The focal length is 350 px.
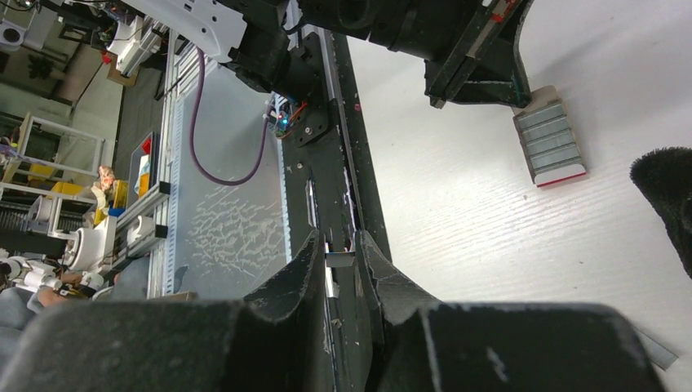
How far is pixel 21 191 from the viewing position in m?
2.96

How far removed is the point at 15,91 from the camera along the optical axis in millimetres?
4460

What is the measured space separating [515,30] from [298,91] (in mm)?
342

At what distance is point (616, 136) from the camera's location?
0.28 metres

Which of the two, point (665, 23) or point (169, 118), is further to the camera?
point (169, 118)

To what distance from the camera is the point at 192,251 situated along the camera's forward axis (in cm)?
68.1

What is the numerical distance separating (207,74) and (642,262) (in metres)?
0.86

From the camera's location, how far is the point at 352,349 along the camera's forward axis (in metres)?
0.40

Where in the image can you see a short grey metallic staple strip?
[341,260]

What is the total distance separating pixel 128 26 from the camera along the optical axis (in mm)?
1205

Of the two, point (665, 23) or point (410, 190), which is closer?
point (665, 23)

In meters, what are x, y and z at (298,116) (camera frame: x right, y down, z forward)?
(-0.071, -0.125, 0.547)

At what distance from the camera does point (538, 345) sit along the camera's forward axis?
0.103 ft

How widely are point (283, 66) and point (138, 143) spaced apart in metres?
3.41

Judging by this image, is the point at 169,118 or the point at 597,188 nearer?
the point at 597,188

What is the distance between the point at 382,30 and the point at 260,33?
0.26 metres

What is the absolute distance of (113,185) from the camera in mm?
2851

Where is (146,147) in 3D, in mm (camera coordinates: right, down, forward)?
(-1604, -404, 2845)
